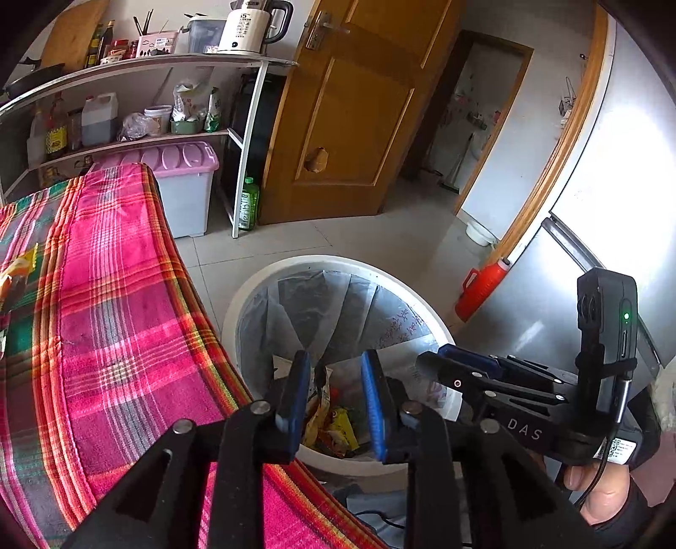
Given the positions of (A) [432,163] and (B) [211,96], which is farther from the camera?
(A) [432,163]

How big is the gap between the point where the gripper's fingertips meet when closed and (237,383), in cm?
5.9

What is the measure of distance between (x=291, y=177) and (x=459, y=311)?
3.082ft

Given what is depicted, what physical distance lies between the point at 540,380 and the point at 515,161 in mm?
2316

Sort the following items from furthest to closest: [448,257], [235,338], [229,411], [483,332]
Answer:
[448,257] > [483,332] > [235,338] > [229,411]

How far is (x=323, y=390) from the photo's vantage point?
257mm

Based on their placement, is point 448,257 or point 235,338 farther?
point 448,257

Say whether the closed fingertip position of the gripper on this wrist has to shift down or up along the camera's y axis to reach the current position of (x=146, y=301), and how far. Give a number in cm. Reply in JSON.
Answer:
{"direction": "up", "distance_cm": 2.7}

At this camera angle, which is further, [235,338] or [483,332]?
[483,332]

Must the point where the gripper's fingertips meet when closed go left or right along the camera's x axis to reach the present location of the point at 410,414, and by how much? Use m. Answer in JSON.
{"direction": "right", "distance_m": 0.024}

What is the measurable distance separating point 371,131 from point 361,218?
0.53 m

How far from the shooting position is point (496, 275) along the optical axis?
2.877ft

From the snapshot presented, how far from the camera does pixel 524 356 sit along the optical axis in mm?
492

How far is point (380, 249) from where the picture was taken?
1.29m

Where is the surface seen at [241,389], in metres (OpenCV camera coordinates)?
(-0.053, 0.056, 0.134)

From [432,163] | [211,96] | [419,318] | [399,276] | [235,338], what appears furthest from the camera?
[432,163]

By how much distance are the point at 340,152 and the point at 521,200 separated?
1665 mm

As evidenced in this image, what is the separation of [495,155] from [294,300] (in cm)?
233.8

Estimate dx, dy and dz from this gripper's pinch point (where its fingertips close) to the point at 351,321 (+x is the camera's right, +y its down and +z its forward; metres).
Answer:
(0.025, 0.008, 0.226)

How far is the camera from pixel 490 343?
580mm

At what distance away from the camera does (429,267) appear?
4.417 feet

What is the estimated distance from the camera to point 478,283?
956mm

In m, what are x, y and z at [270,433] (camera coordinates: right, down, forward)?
(-0.019, 0.043, 0.069)

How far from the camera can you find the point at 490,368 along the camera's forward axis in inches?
6.62

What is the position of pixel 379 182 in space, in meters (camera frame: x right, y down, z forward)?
(0.256, -0.608, 1.355)

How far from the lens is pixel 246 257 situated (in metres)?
0.96
